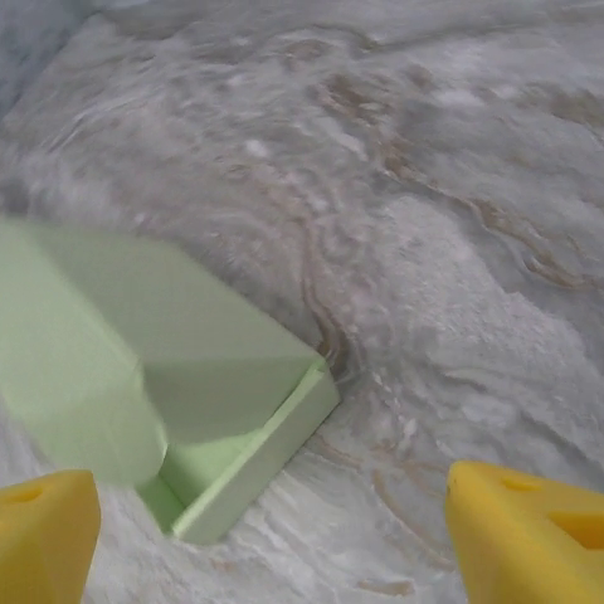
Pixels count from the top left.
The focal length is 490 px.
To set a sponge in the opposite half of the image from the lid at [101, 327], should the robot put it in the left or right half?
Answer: right
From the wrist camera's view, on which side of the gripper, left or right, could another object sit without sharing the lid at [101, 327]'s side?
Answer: right
